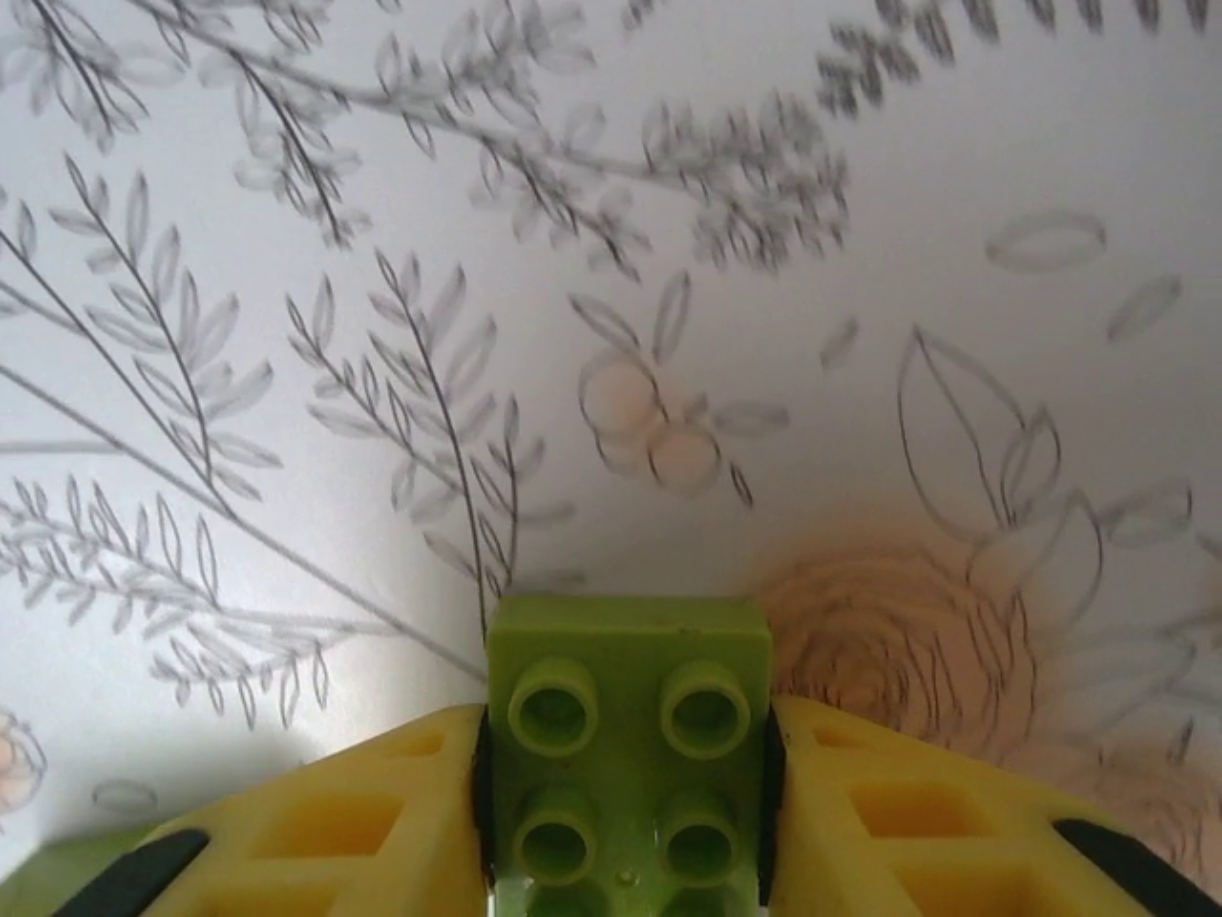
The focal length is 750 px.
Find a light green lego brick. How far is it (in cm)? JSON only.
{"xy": [625, 807], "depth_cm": 8.6}
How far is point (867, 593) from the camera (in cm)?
9.0
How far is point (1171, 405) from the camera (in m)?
0.084
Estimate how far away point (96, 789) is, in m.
0.099
